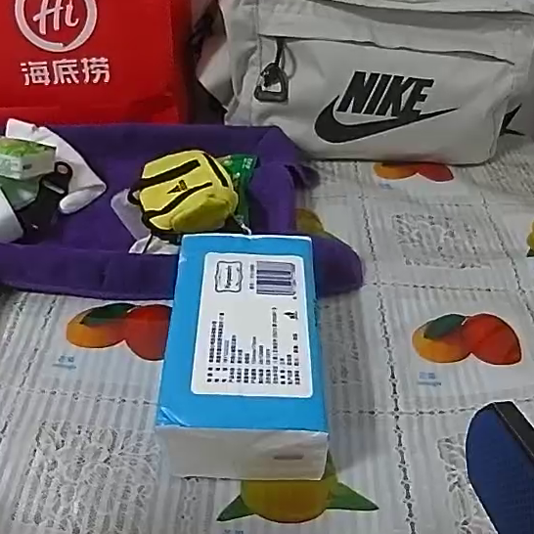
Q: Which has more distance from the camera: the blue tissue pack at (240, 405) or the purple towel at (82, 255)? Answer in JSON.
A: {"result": "purple towel"}
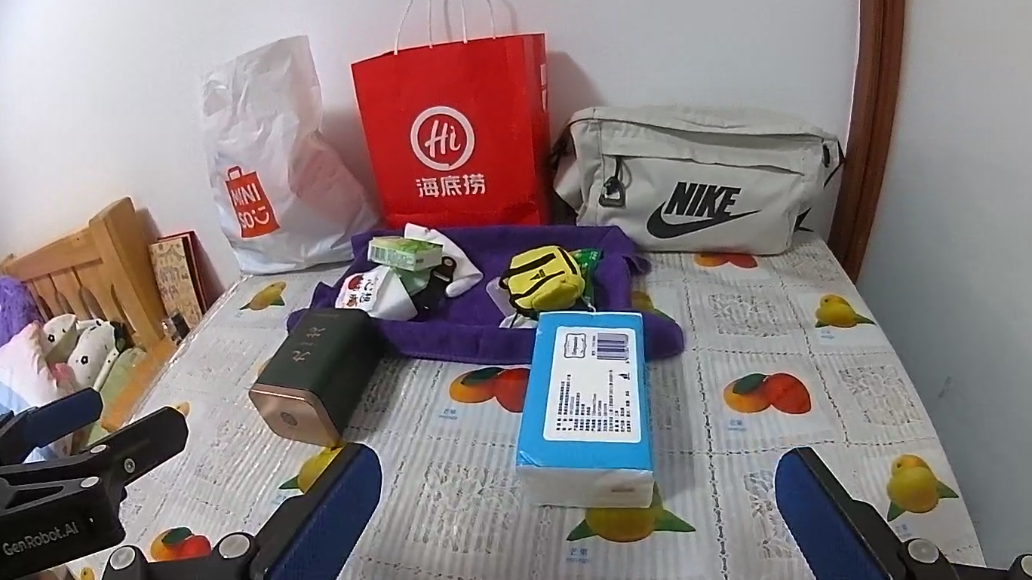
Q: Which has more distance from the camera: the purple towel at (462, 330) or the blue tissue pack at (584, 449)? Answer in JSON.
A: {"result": "purple towel"}
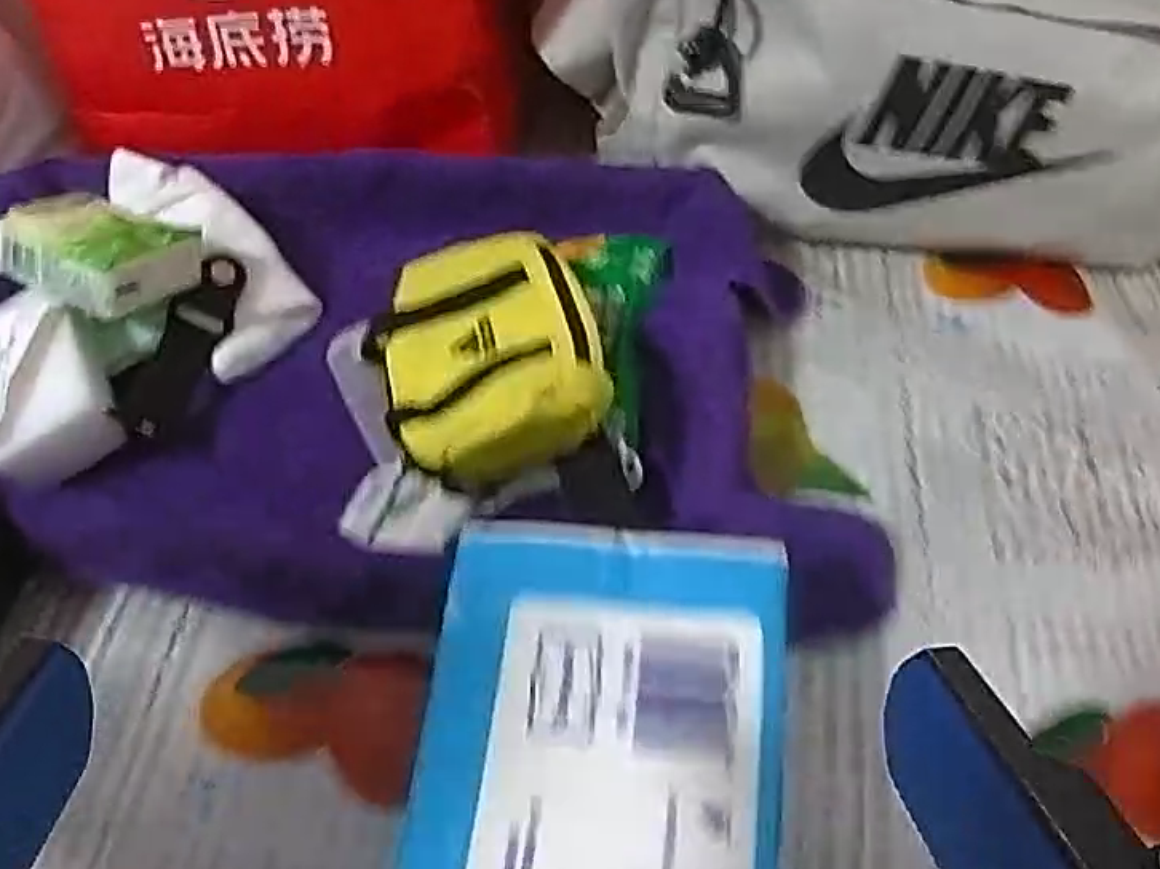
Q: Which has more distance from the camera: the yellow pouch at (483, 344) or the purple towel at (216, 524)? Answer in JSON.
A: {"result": "yellow pouch"}
